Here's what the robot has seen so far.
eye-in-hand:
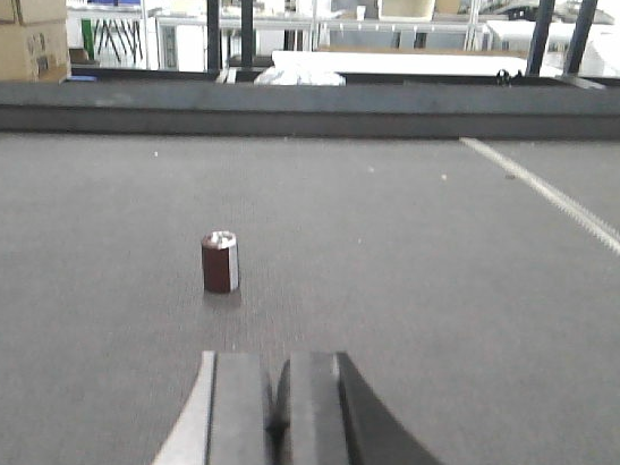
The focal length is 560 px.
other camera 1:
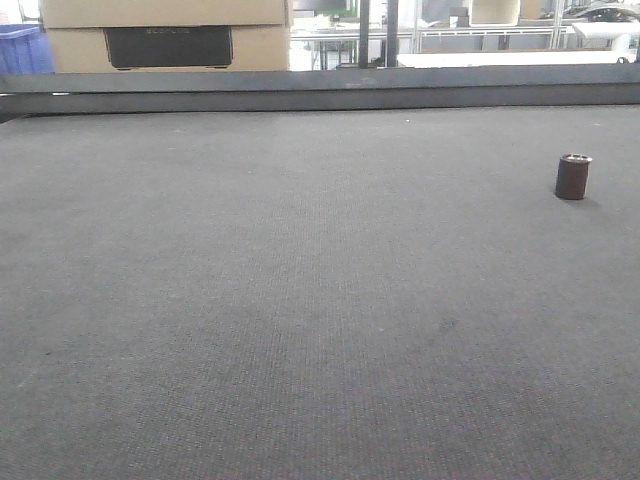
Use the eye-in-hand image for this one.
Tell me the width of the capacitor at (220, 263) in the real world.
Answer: 0.030 m.
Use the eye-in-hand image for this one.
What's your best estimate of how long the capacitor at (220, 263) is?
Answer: 0.053 m.
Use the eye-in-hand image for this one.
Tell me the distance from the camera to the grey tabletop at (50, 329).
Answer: 0.434 m.
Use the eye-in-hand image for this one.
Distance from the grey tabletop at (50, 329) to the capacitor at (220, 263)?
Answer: 0.138 m.
